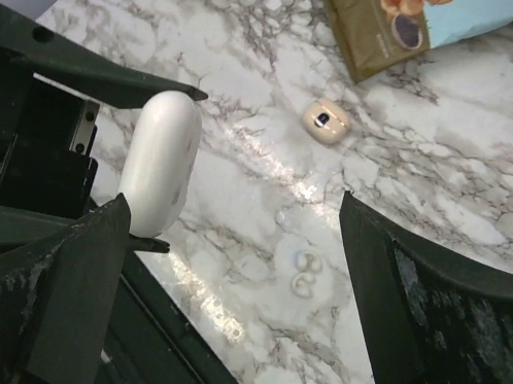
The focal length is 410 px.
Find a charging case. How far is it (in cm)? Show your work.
Pixel: (161, 155)
Opposite edges: (141, 236), (176, 92)
Span in pixels = √((176 - 141)² + (236 - 92)²) = 148 px
Physical span ≈ 6.5 cm
Depth = focal length · physical span / span in pixels = 410 · 6.5 / 148 = 18.0 cm
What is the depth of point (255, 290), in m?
0.45
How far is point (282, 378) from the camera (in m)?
0.41
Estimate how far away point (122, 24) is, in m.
0.61
